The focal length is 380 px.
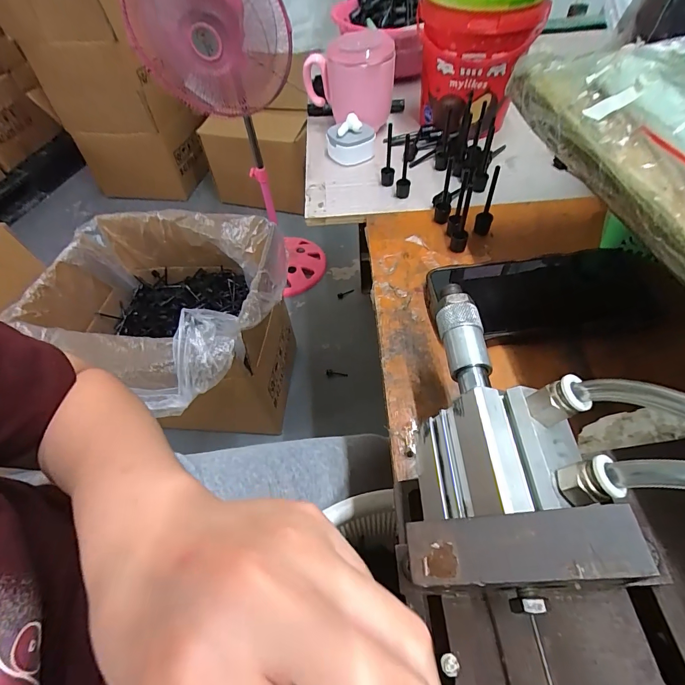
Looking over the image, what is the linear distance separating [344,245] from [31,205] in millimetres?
1499

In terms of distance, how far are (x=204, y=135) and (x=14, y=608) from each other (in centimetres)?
157.5

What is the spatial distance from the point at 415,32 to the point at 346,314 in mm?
801

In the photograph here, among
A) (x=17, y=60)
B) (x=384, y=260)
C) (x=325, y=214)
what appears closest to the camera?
(x=384, y=260)

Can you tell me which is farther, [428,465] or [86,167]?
[86,167]

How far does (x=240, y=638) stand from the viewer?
8.9 centimetres

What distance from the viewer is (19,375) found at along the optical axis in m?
0.22

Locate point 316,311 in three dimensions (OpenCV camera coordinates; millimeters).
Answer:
(-88, -105, 1262)

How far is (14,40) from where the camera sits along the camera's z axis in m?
1.48

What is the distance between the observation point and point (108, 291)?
3.018ft

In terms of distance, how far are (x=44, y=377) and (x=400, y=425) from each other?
0.23 m

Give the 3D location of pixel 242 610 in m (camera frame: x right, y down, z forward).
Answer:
(-0.025, 0.066, 0.093)

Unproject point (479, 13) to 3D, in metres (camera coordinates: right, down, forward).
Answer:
(0.133, -0.319, 0.367)

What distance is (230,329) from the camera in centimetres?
63.9

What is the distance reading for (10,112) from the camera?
1.69 meters

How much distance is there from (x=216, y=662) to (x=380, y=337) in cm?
23.5

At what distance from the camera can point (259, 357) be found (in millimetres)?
785

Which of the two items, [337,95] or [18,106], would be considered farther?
[18,106]

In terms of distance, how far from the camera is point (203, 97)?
952 mm

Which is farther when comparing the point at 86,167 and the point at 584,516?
the point at 86,167

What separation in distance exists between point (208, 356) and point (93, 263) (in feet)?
1.59

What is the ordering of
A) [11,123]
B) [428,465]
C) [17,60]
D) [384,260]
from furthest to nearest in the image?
[11,123], [17,60], [384,260], [428,465]

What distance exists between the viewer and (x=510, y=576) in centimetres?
11.7
